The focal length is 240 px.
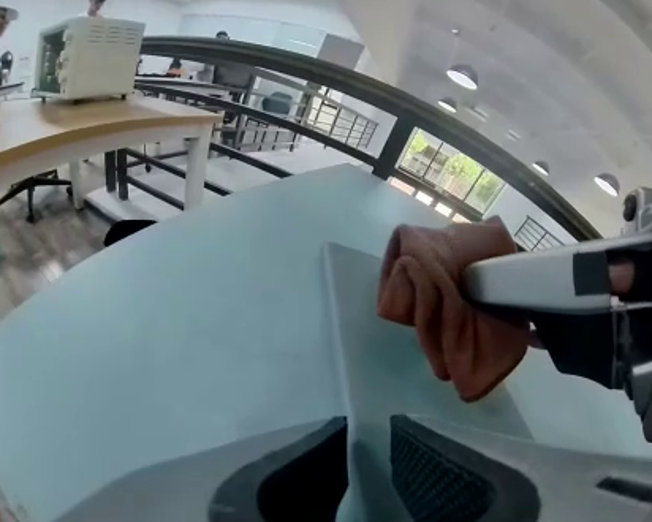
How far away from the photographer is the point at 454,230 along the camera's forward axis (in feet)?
0.41

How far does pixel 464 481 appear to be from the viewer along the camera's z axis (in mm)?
41

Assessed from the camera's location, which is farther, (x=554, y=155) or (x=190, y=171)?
(x=554, y=155)

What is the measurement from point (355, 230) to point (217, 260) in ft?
0.60

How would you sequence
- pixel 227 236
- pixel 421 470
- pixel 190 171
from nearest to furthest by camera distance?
1. pixel 421 470
2. pixel 227 236
3. pixel 190 171

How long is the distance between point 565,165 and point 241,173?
6848 mm

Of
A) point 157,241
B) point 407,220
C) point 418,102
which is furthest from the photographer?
point 418,102

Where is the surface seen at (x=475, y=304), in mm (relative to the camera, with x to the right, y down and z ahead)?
(80, 22, 112)

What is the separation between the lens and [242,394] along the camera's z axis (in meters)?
0.11

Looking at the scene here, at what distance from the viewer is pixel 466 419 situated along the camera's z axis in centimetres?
12.2

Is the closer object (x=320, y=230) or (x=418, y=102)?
(x=320, y=230)

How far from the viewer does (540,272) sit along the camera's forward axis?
8.2 centimetres

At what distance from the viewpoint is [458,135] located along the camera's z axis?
63.5 cm

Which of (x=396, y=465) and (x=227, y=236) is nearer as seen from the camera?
(x=396, y=465)

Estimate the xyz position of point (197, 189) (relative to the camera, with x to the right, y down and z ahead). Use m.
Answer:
(-0.481, -0.275, 0.860)

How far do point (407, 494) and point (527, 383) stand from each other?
0.20 metres

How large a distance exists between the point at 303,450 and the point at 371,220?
0.33 metres

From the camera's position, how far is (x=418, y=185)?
764mm

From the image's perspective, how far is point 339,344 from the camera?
14.5 centimetres

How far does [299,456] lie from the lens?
64mm

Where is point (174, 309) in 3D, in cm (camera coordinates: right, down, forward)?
(-9.4, 2.7, 13.7)

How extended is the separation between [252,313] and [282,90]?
401.3 cm

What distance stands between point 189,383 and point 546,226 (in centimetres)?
724.9
